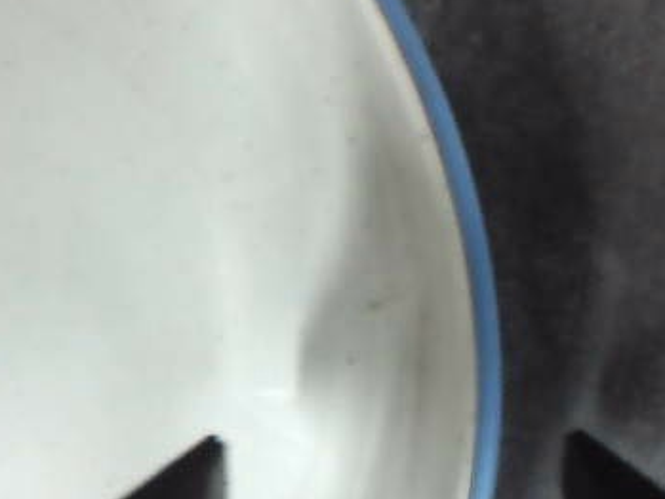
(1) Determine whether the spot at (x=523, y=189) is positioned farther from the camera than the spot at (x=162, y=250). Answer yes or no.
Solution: No.
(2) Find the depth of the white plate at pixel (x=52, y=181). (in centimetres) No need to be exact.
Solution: Around 16 centimeters.
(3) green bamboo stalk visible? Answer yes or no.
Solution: No.
